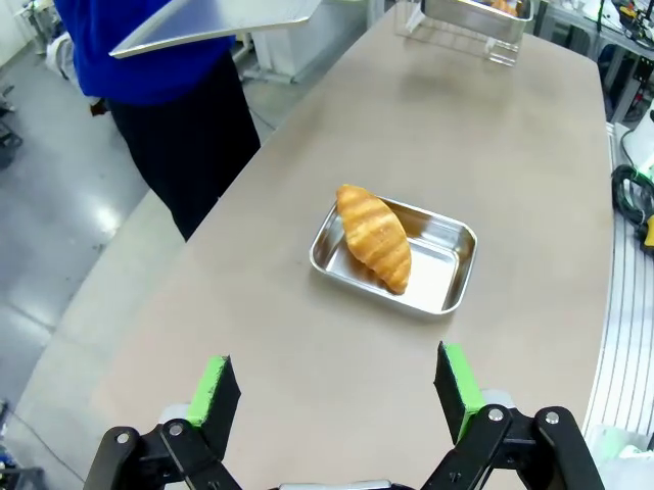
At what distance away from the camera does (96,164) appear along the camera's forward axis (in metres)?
1.994

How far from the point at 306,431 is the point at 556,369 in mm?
315

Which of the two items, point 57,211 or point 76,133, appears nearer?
point 57,211

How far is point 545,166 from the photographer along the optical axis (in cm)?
54.9

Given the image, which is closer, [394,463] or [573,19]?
[394,463]

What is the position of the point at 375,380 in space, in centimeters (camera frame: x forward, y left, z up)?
(40.6, -5.4, -14.9)

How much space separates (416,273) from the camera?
1.542 ft

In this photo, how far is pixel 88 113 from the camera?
231.8 cm

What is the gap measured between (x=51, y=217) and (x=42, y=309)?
61.9cm

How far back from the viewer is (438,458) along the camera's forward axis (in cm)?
35.2

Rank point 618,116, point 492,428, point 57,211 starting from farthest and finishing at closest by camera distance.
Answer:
point 57,211
point 618,116
point 492,428

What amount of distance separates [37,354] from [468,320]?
76.88 inches

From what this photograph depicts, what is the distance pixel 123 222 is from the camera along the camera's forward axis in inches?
68.59

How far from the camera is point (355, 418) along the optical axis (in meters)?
0.385

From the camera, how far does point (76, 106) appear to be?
7.941ft

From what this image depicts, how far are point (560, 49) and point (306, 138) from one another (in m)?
0.763

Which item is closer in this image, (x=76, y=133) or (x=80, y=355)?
(x=80, y=355)

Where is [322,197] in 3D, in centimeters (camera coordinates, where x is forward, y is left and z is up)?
(54.3, 0.8, 7.8)

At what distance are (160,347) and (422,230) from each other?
0.378 meters

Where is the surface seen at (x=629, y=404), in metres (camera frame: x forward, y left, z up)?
(0.455, -0.533, -0.273)

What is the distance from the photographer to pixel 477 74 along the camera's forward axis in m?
0.688

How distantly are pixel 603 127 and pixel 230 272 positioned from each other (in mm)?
776

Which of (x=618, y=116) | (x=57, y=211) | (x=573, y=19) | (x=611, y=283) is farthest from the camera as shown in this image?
(x=57, y=211)
